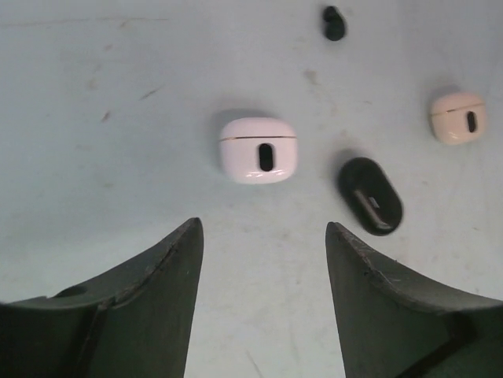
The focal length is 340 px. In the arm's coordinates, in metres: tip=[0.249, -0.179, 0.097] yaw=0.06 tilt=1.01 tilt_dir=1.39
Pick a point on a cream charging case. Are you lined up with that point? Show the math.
Cream charging case: pixel (257, 142)
Going straight down, the gripper lands at: (217, 225)
Offset right in the picture ≈ 0.020 m
Offset up in the picture ≈ 0.055 m
Picture right, in the arm's axes = (cos(yaw), sin(yaw)) = (cos(0.06), sin(0.06)) = (0.998, 0.060)
Picture up, in the arm's axes = (-sin(yaw), cos(yaw)) = (-0.060, 0.998)
Move = offset right × picture right + offset up × picture up = 0.020 × (0.998, 0.060) + 0.055 × (-0.060, 0.998) = (0.017, 0.056) m
Goal = tip + move = (0.249, -0.179) + (0.017, 0.056) = (0.266, -0.123) m
Distance to move = √(0.017² + 0.056²) = 0.059 m
Lined up (within 0.02 m)? 0.059 ≥ 0.02, so no
